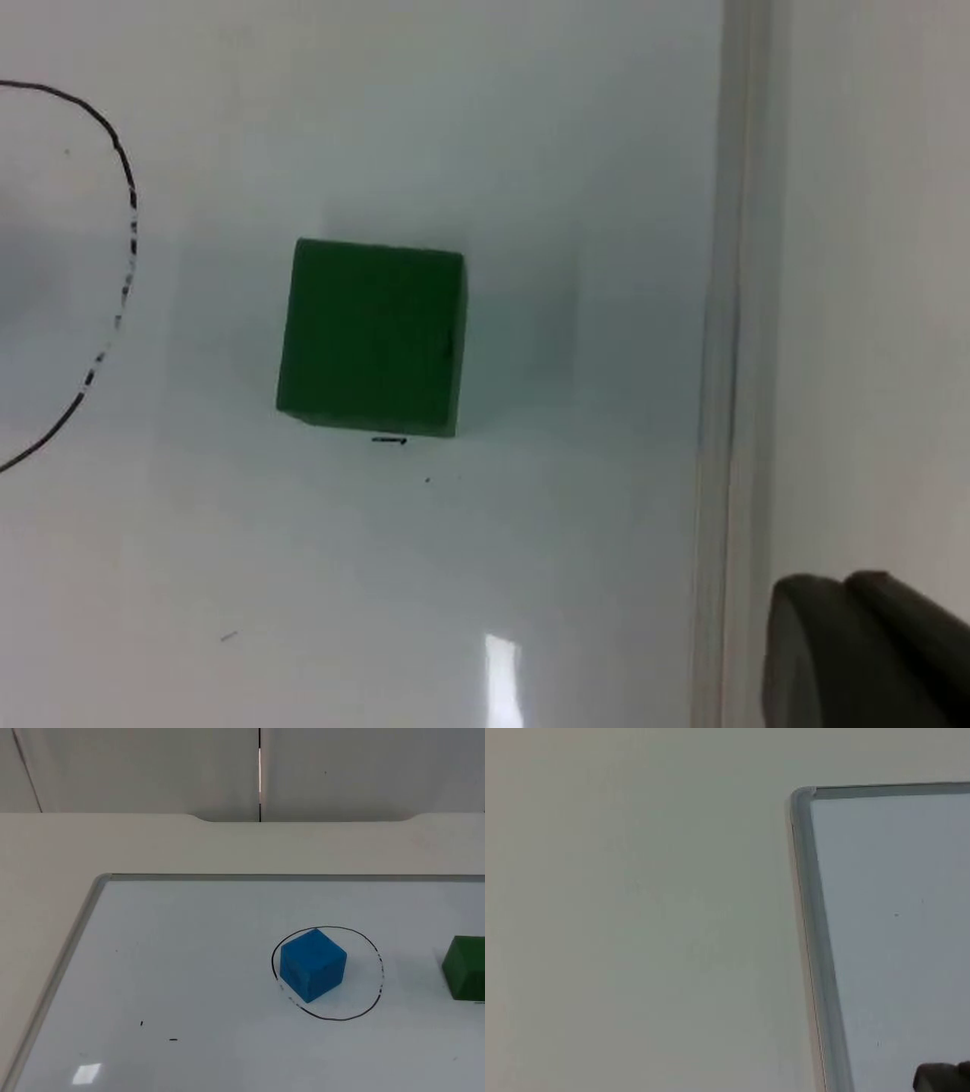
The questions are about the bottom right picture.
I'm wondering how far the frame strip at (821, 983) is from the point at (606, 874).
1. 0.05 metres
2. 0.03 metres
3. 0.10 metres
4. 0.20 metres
4. 0.20 metres
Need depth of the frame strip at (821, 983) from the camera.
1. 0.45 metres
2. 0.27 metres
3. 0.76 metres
1. 0.45 metres
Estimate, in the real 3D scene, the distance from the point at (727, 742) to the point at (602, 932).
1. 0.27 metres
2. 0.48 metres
1. 0.27 metres
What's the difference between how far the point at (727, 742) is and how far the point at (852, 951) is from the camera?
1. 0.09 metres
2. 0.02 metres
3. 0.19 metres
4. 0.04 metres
3. 0.19 metres
